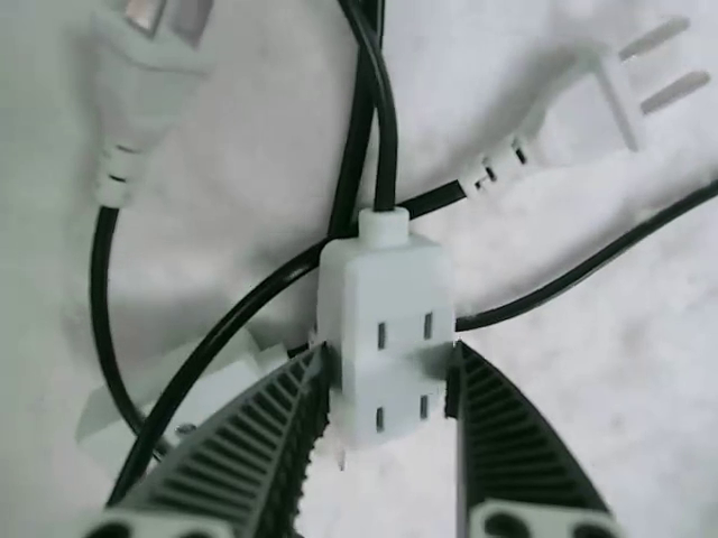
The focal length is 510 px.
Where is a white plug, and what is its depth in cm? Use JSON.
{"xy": [589, 117], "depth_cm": 10.7}
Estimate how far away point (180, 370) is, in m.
0.127
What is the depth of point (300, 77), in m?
0.106
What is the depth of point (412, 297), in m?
0.114
